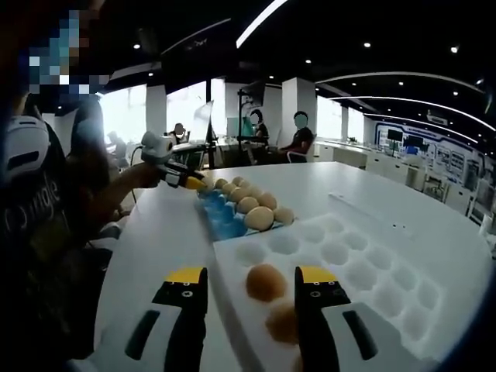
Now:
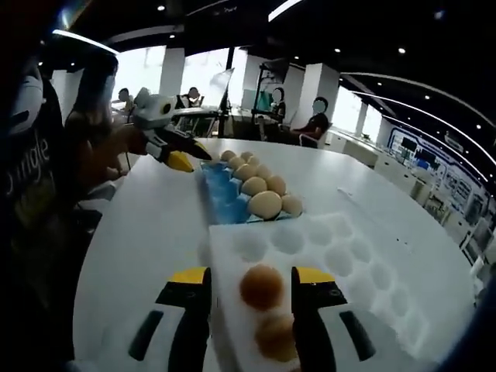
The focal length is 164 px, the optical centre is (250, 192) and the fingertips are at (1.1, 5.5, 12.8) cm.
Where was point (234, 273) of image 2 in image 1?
[239, 278]
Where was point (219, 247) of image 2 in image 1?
[223, 258]
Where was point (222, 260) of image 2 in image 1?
[226, 268]
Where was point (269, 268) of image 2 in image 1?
[269, 266]
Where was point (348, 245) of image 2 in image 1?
[341, 238]
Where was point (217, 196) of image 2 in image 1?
[216, 219]
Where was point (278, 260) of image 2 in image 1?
[277, 261]
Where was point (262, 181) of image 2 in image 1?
[253, 200]
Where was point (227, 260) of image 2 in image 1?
[231, 268]
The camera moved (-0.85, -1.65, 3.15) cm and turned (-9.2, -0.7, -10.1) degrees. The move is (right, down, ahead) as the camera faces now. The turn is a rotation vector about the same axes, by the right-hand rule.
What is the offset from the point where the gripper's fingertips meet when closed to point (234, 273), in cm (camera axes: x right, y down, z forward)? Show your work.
In image 1: (239, 278)
Lens distortion: small
Corrected for the turn = (239, 278) rotated by (9.2, 0.7, 10.1) degrees = (230, 244)
Parallax in y = 244 − 273 = -29 px
Pixels from centre = 244 − 192 = 52 px
Depth = (focal length × move down − pixels from centre × move ahead) / parallax = (164 × (-1.65) − 52 × 3.15) / (-29) = (-270.6 − 163.8) / (-29) = -434.4 / (-29) = 15.0 cm
Right of the camera ≈ -1.7 cm
Down from the camera ≈ 8.3 cm
From the fingertips = (right, down, depth) − fingertips = (-1.7, 8.3, 15.0) − (1.1, 5.5, 12.8) = (-2.8, 2.8, 2.2) cm
Between the fingers? no
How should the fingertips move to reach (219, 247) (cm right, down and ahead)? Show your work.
In image 1: (223, 258)
Lens distortion: small
Corrected for the turn = (223, 258) rotated by (9.2, 0.7, 10.1) degrees = (218, 224)
Parallax in y = 224 − 247 = -23 px
Pixels from centre = 224 − 192 = 32 px
Depth = (focal length × move down − pixels from centre × move ahead) / parallax = (164 × (-1.65) − 32 × 3.15) / (-23) = (-270.6 − 100.8) / (-23) = -371.4 / (-23) = 16.1 cm
Right of the camera ≈ -3.3 cm
Down from the camera ≈ 5.8 cm
From the fingertips = (right, down, depth) − fingertips = (-3.3, 5.8, 16.1) − (1.1, 5.5, 12.8) = (-4.4, 0.3, 3.3) cm
Between the fingers? no
